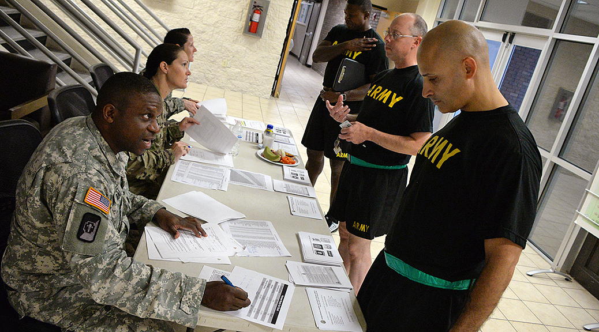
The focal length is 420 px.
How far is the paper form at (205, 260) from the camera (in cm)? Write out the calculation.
Edge pixels: (145, 240), (230, 264)
Physical size ≈ 32.3 cm
Apparent size = √((230 − 145)² + (264 − 240)²) = 88 px
Distance from the camera = focal length × physical size ÷ apparent size = 420 × 32.3 ÷ 88 = 154.2 cm
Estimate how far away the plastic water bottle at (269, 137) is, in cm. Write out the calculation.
Edge pixels: (270, 124), (269, 147)
Physical size ≈ 16.0 cm
Apparent size = √((270 − 269)² + (147 − 124)²) = 23 px
Distance from the camera = focal length × physical size ÷ apparent size = 420 × 16.0 ÷ 23 = 292.2 cm
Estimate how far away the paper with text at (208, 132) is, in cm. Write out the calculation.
Edge pixels: (193, 117), (231, 149)
Physical size ≈ 30.8 cm
Apparent size = √((231 − 193)² + (149 − 117)²) = 50 px
Distance from the camera = focal length × physical size ÷ apparent size = 420 × 30.8 ÷ 50 = 258.7 cm
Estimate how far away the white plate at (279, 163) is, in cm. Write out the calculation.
Edge pixels: (255, 153), (299, 163)
Physical size ≈ 29.7 cm
Apparent size = √((299 − 255)² + (163 − 153)²) = 45 px
Distance from the camera = focal length × physical size ÷ apparent size = 420 × 29.7 ÷ 45 = 277.2 cm
